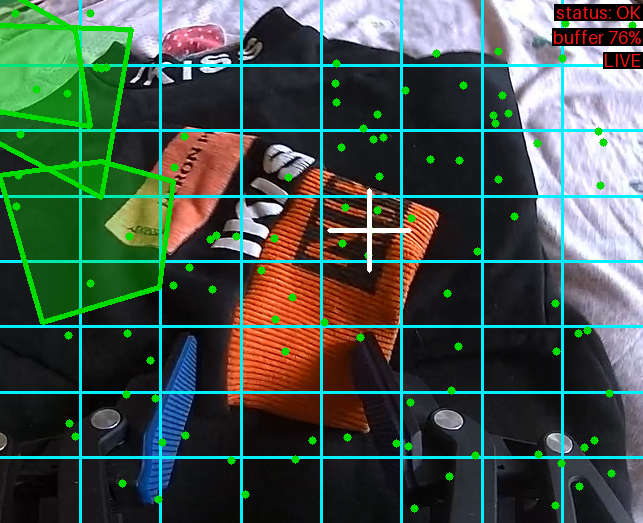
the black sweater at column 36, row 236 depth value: 14.3 centimeters.
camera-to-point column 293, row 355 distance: 11.7 centimeters.
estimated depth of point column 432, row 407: 8.4 centimeters.
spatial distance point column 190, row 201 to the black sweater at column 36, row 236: 7.6 centimeters.
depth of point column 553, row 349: 10.9 centimeters.
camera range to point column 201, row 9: 29.7 centimeters.
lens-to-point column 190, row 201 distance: 15.0 centimeters.
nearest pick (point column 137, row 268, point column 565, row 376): Point column 565, row 376.
